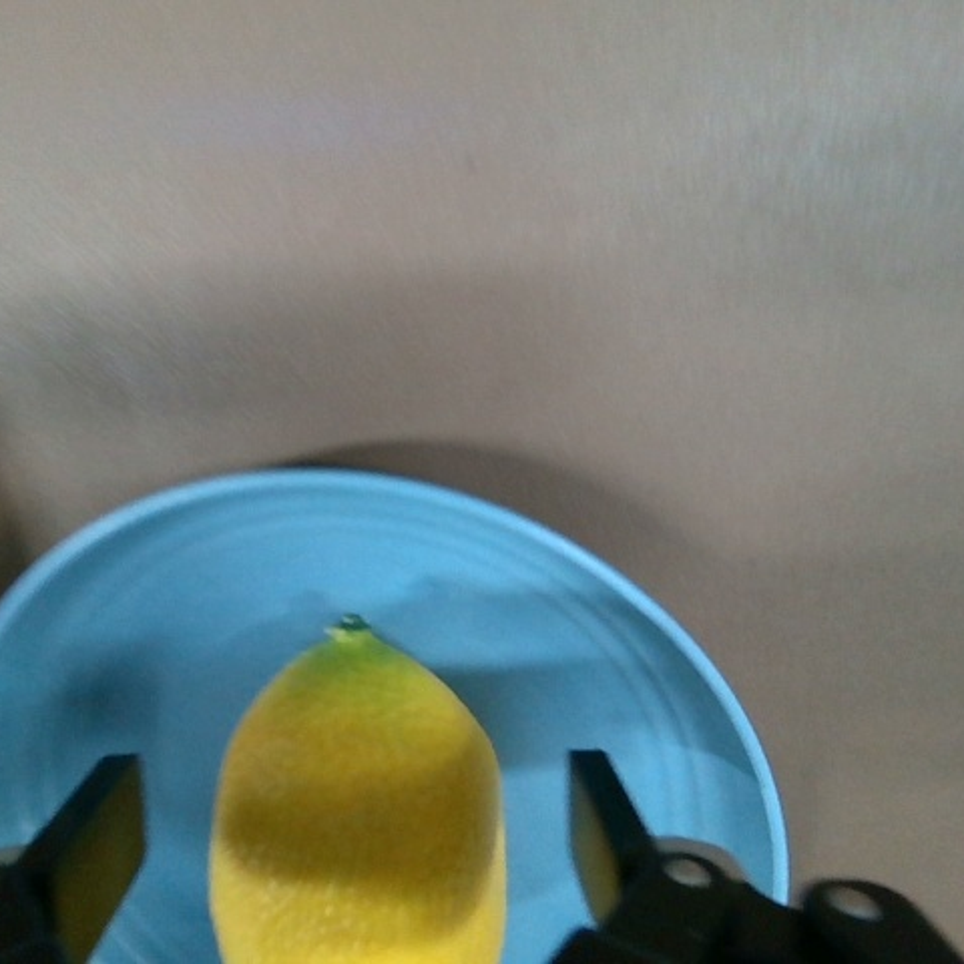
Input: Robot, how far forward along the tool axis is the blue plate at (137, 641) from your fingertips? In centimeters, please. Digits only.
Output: 3.0
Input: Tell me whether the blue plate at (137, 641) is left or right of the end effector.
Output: left
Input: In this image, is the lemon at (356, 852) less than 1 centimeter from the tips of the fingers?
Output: No
